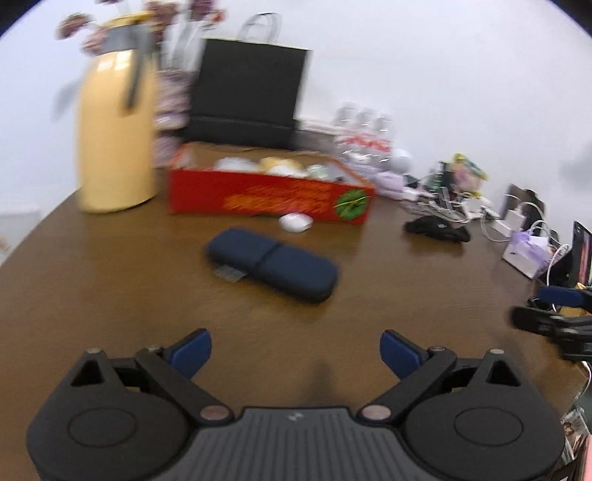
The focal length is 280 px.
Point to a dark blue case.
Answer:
[272,264]

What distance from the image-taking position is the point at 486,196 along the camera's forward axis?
956 mm

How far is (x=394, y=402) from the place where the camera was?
64mm

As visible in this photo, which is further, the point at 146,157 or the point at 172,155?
the point at 172,155

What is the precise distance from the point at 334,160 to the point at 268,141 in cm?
16.0

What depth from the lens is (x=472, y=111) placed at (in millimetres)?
726

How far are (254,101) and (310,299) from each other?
498mm

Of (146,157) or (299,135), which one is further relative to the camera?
(299,135)

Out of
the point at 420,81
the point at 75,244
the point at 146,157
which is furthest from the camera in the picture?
the point at 420,81

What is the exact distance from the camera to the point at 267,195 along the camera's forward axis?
39.0 cm

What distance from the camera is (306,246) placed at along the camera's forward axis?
362 mm

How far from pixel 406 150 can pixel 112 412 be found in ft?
3.058

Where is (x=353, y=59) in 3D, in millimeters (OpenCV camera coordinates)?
(158, -574, 594)

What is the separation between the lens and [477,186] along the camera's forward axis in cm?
87.2

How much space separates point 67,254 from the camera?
243 mm

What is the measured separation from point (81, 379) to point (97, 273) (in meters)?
0.219

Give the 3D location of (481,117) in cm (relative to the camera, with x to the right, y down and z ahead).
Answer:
(69.2, -55.6, 74.5)

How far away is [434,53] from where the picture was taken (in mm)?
593
